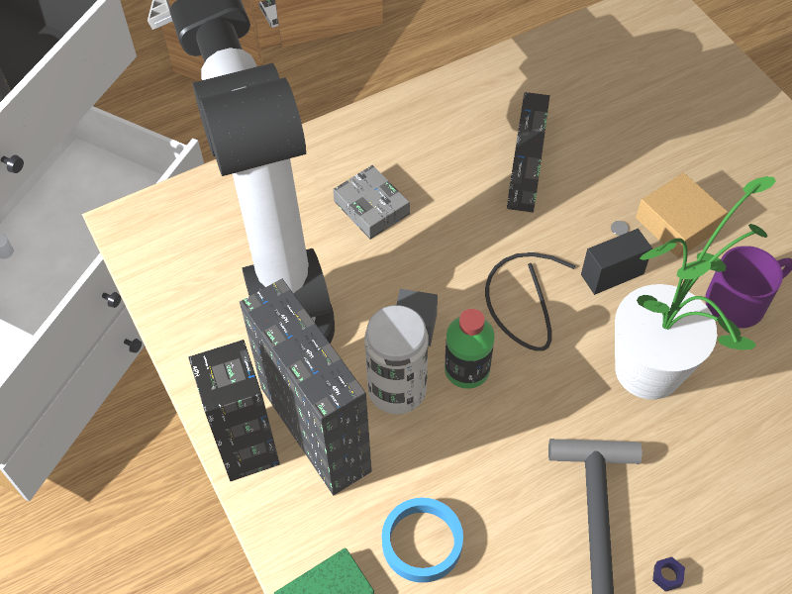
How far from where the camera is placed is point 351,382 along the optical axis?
1135 millimetres

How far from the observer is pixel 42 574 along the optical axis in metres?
1.968

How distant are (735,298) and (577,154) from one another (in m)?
0.342

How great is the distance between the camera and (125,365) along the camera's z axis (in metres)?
1.996

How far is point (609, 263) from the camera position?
54.88 inches

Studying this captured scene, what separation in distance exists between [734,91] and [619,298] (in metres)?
0.433

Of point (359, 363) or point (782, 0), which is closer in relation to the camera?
point (359, 363)

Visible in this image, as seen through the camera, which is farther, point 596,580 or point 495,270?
point 495,270

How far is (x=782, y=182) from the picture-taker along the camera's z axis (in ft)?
5.065

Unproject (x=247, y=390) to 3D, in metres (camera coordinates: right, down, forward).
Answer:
(-0.161, 0.101, 1.154)

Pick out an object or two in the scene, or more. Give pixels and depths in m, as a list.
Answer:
- mug (747, 279): 1.446 m
- nut (674, 567): 1.233 m

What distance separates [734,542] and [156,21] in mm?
937

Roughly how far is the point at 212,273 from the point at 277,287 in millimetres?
294

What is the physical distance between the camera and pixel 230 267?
4.834 ft

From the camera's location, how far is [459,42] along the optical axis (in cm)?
268.7

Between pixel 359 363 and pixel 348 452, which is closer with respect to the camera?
pixel 348 452

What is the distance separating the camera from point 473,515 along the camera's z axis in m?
1.279

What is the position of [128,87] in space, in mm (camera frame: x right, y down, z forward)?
(-657, -514, 2615)
